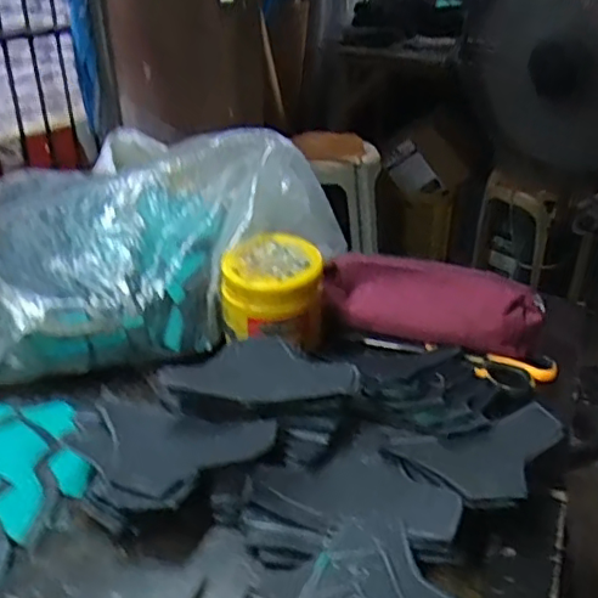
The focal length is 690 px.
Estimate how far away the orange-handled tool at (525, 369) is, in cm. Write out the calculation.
Opposite edges: (473, 371), (558, 374)
Physical size across the view ~ 8.4 cm
Apparent size = sqrt((558 - 473)**2 + (374 - 371)**2) = 85 px
Distance = focal length * physical size / apparent size = 690 * 8.4 / 85 = 68.2 cm
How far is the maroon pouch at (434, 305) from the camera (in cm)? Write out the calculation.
Opposite edges: (322, 284), (545, 321)
Physical size across the view ~ 23.2 cm
Apparent size = sqrt((545 - 322)**2 + (321 - 284)**2) = 226 px
Distance = focal length * physical size / apparent size = 690 * 23.2 / 226 = 70.8 cm
